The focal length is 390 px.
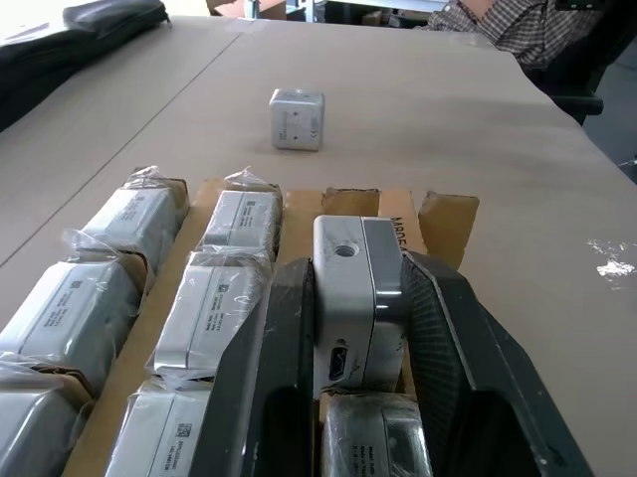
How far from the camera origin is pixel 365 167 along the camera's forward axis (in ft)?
0.94

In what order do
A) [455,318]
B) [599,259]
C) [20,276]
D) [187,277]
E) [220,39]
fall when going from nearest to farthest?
1. [455,318]
2. [187,277]
3. [20,276]
4. [599,259]
5. [220,39]

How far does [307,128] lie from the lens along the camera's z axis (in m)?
0.29

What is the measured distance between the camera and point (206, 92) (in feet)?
1.27

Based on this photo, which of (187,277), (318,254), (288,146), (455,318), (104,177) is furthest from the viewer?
(288,146)

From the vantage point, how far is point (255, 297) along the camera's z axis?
0.12 metres

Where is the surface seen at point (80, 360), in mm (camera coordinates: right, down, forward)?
(-65, 33, 105)

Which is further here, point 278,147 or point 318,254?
point 278,147

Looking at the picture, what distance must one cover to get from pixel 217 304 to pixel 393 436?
0.06m

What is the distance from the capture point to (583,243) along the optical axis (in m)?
0.23

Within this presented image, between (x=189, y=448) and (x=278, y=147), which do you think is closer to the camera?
(x=189, y=448)

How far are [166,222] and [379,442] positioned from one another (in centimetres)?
12.0

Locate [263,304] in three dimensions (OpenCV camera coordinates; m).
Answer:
(-0.011, 0.013, 0.076)

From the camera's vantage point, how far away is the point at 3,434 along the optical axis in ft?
0.28

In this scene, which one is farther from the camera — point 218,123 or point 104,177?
point 218,123

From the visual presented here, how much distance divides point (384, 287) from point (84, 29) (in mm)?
478

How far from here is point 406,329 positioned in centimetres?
8.8

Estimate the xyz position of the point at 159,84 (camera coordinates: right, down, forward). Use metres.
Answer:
(-0.165, -0.160, 0.401)

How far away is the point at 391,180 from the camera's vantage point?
0.27 m

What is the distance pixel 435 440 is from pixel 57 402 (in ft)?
0.29

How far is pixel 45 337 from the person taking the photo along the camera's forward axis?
105 mm

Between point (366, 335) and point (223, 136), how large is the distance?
26.5 cm

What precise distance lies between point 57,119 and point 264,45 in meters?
0.30
